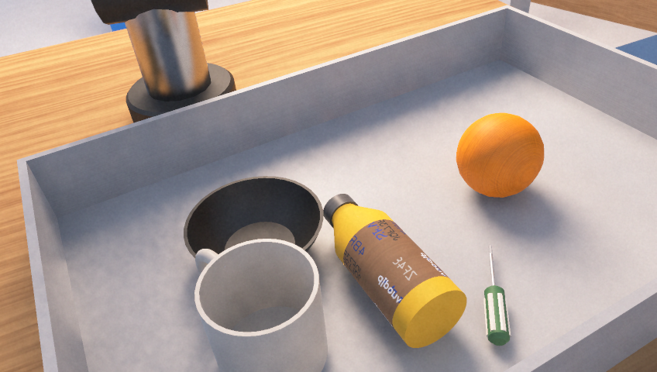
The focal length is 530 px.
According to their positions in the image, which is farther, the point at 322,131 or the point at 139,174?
the point at 322,131

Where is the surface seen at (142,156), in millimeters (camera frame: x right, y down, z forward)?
(-191, -31, 542)

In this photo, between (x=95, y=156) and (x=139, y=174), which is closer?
(x=95, y=156)

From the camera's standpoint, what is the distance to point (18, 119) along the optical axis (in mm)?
700

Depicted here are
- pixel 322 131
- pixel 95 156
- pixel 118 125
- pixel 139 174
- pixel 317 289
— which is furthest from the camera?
pixel 118 125

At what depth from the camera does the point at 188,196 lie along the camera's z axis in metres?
0.544

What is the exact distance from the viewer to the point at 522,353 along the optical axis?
378mm

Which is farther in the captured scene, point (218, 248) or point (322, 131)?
point (322, 131)

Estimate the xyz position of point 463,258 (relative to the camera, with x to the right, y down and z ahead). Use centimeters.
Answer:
(11.6, 6.2, 45.1)

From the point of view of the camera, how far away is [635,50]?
1689 millimetres

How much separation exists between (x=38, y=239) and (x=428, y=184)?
0.351m

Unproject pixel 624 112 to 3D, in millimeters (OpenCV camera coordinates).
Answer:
(328, -81, 583)

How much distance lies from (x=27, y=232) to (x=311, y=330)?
24.1 centimetres

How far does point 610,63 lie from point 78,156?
0.566m

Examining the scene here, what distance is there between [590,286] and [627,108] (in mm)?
258

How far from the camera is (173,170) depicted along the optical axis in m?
0.569

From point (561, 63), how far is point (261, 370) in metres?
0.515

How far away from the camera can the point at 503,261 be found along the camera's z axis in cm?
44.5

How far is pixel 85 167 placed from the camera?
0.519 m

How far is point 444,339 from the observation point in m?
0.392

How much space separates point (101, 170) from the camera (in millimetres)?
528

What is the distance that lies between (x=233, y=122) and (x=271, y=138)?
5.4cm

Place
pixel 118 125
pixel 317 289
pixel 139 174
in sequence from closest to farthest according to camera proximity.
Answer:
pixel 317 289, pixel 139 174, pixel 118 125
